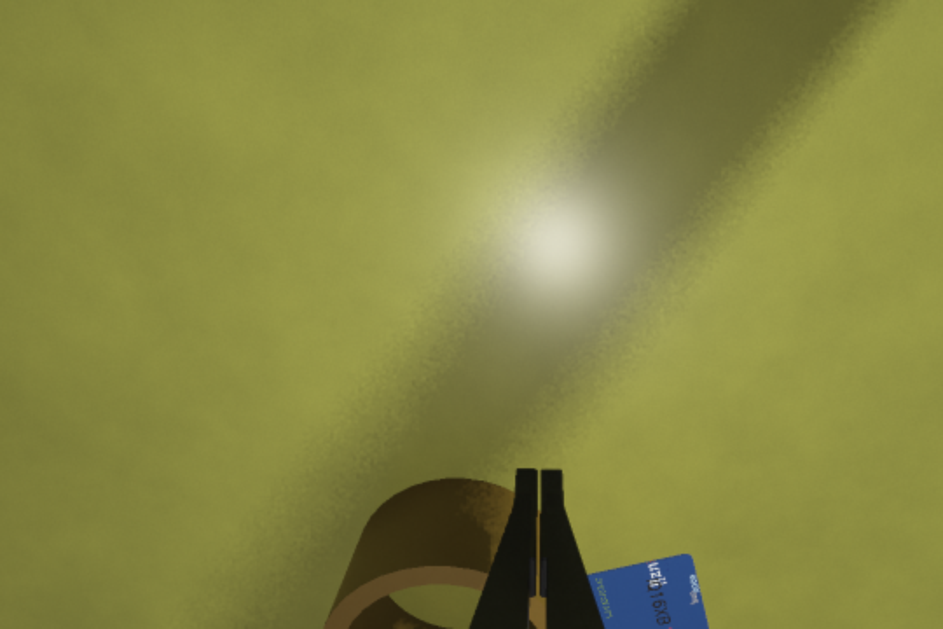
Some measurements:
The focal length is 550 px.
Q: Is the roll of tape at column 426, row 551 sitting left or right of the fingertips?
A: Left
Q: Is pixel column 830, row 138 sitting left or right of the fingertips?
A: Right
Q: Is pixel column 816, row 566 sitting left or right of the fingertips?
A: Right
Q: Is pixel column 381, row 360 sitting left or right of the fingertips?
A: Left
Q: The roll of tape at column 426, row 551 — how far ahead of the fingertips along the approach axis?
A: 1.0 centimetres
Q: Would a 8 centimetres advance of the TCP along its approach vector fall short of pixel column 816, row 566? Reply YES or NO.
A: NO
